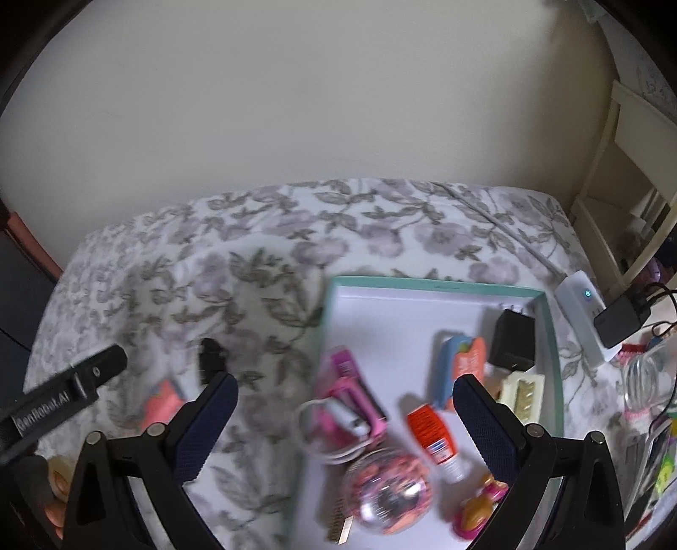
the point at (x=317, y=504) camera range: 17.1 centimetres
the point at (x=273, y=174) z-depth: 40.1 centimetres
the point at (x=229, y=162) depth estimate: 38.5 centimetres
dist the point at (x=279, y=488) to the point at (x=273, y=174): 44.5 centimetres
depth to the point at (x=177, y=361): 25.9 centimetres
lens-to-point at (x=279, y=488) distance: 18.3 centimetres
